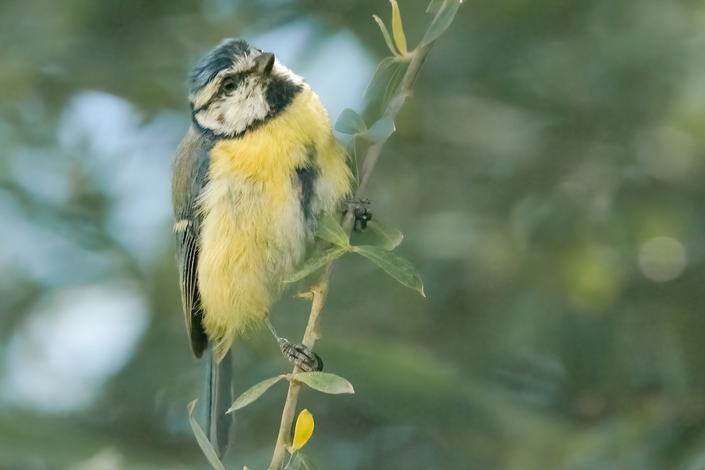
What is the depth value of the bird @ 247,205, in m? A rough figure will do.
0.29 m.
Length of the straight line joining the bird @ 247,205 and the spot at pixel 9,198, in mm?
112 mm.
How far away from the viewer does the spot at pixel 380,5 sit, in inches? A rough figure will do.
13 in.
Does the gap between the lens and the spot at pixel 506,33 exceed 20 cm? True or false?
True.
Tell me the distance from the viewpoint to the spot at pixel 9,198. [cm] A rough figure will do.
36 cm.
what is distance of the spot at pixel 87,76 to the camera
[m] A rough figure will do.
0.36 m.
